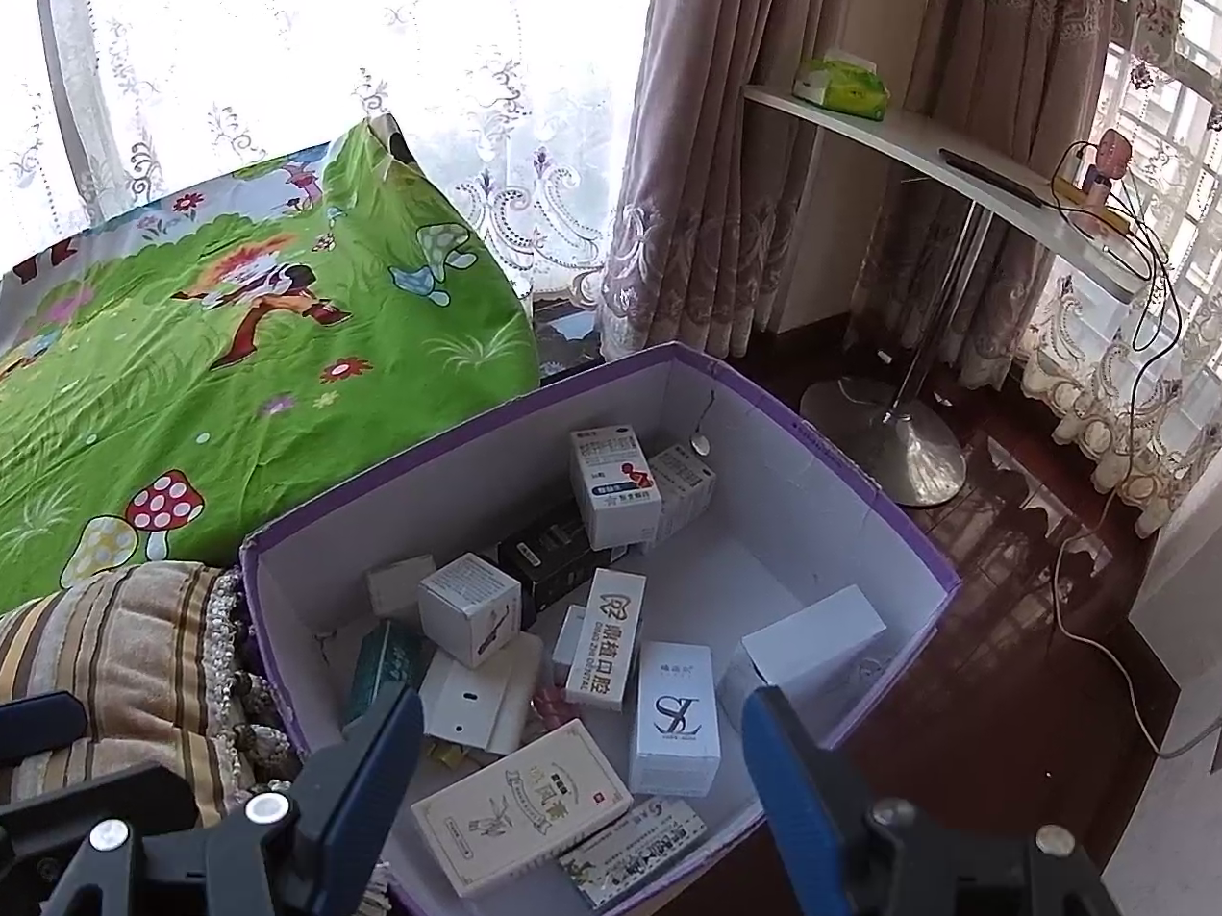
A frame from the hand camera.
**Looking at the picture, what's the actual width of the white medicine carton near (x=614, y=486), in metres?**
0.047 metres

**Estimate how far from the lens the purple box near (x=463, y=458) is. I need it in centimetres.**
33.5 centimetres

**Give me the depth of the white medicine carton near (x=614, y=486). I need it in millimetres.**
344 millimetres

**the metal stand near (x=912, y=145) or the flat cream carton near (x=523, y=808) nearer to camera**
the flat cream carton

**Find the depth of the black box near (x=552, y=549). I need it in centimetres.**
36.5 centimetres

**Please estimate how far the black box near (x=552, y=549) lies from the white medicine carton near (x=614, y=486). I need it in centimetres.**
5.6 centimetres

